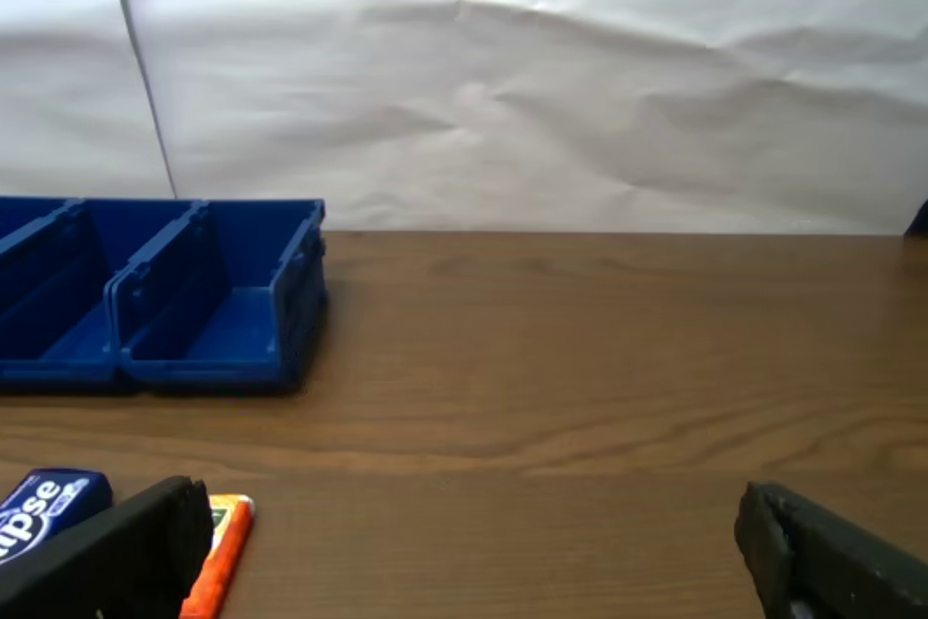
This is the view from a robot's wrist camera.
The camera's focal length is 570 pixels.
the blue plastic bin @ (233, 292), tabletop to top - 83 millimetres.
